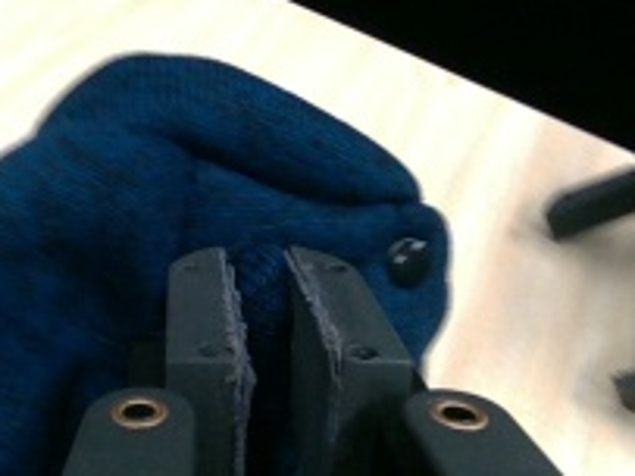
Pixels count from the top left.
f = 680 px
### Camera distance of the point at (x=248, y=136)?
4.9 inches

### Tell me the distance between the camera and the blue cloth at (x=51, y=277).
4.3 inches

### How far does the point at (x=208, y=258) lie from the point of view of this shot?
4.3 inches

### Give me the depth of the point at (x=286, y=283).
4.4 inches

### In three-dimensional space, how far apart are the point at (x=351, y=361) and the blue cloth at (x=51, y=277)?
2.3 inches

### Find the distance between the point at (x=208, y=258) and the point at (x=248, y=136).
1.0 inches

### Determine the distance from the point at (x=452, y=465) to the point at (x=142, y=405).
1.2 inches

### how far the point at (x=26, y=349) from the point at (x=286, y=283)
1.8 inches

